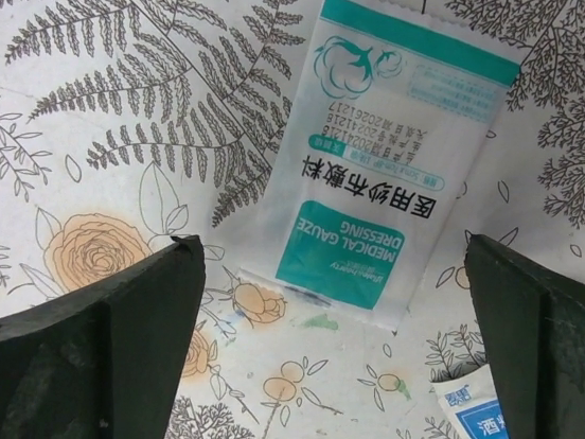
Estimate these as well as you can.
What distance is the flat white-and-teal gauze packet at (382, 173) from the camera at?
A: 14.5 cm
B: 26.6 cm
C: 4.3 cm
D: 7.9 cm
A
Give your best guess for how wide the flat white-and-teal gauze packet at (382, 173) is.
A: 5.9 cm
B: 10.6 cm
A
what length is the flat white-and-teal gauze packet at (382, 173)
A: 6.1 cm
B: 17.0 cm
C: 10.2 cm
C
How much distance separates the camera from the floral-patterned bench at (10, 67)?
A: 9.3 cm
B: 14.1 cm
B
